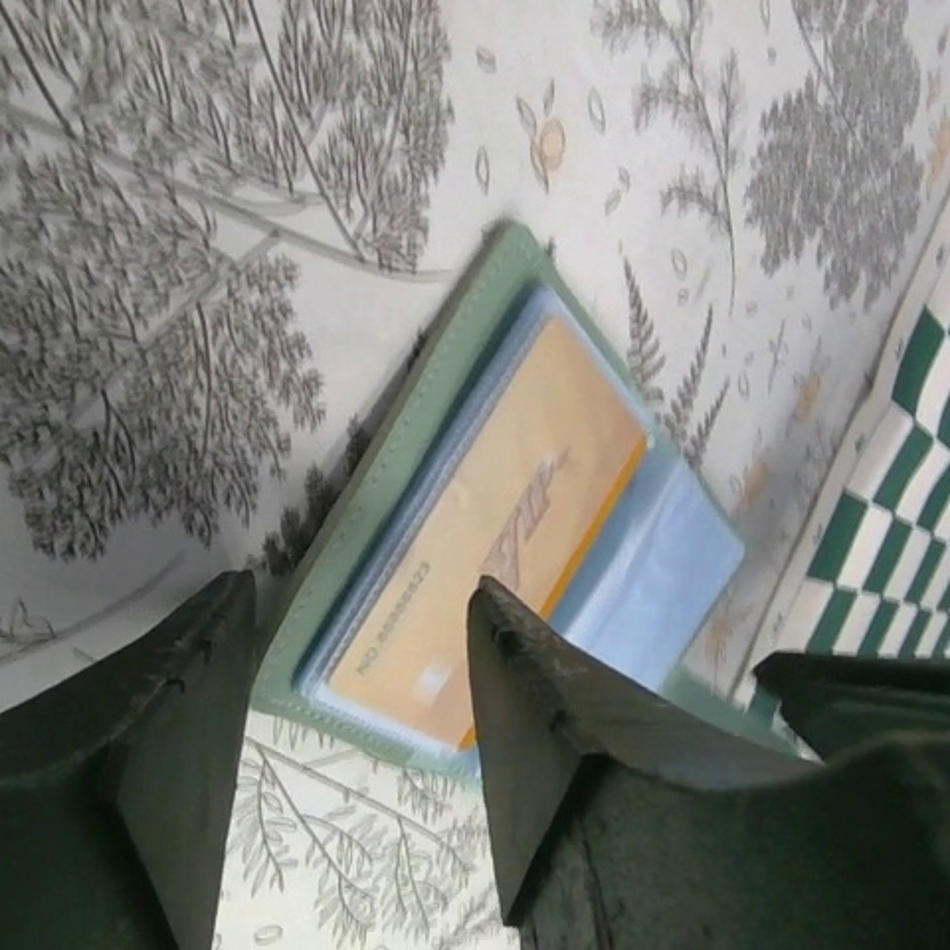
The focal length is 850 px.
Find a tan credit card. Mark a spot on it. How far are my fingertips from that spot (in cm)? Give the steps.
Where the fingertips would meet: at (353, 591), depth ≈ 14.9 cm
Tan credit card: at (527, 495), depth ≈ 18.7 cm
Ahead = object depth - fingertip depth = 18.7 - 14.9 = 3.8 cm
Right of the fingertips ≈ 3.8 cm
Down from the fingertips ≈ -1.6 cm
Straight-line distance = √(ahead² + right² + down²) = √(3.8² + 3.8² + (-1.6)²) = 5.6 cm
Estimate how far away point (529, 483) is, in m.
0.19
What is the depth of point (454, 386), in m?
0.17
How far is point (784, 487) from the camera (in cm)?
29.2
